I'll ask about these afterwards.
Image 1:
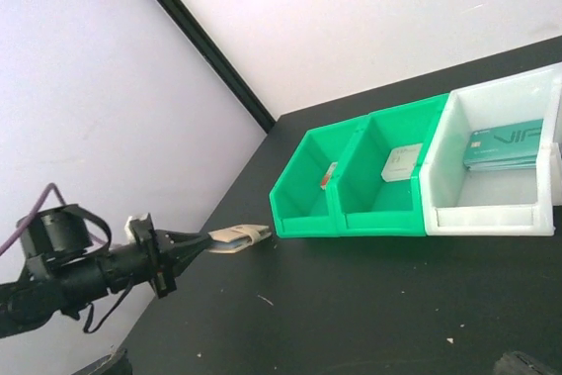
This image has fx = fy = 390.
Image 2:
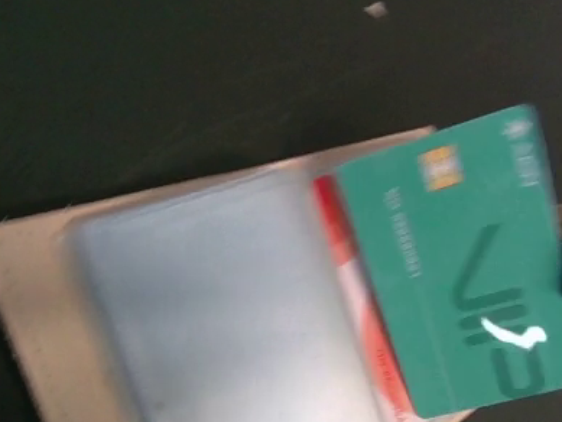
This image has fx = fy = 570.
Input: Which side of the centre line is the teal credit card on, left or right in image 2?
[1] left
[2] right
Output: 2
